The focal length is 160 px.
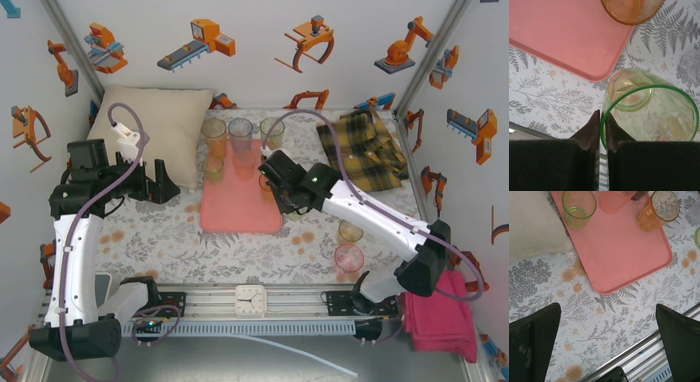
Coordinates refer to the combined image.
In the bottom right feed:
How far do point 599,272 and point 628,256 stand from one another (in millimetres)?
97

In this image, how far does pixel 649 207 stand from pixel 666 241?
139 mm

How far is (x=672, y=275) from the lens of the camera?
1.574 ft

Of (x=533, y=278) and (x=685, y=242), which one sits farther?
(x=685, y=242)

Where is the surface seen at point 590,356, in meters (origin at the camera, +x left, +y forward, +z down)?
(0.036, 0.397, 0.179)

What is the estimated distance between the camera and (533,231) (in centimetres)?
27.9

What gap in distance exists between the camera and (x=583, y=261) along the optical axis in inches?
15.82

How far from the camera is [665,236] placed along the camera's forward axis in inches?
18.36

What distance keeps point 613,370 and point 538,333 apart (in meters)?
0.368

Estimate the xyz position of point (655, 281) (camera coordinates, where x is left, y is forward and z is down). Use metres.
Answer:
(-0.154, 0.463, -0.015)

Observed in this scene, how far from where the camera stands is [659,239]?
0.472m

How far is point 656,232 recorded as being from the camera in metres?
0.469

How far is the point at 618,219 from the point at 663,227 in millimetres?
152

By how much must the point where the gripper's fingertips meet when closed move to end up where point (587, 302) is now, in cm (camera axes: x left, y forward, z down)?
(4.6, 25.4, 2.3)

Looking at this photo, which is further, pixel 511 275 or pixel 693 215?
pixel 693 215

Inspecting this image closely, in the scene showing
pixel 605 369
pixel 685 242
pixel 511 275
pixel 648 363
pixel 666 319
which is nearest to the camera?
pixel 666 319

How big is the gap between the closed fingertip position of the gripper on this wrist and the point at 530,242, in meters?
0.218

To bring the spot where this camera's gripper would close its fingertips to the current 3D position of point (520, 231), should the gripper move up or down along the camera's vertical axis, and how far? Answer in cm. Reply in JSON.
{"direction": "up", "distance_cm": 11.4}

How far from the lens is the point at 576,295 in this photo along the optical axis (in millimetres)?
396

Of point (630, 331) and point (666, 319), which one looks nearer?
point (666, 319)

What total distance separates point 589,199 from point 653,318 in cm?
35.6

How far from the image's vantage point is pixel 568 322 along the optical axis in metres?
0.387

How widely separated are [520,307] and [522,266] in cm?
9.4

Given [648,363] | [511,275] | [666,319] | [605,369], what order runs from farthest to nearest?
[648,363]
[605,369]
[511,275]
[666,319]

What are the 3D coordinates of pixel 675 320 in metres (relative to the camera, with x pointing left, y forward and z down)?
(-0.047, 0.103, 0.023)

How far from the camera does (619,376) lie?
15.91 inches

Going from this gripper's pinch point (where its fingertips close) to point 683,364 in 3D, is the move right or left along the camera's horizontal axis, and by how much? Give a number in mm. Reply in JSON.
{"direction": "right", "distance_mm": 45}
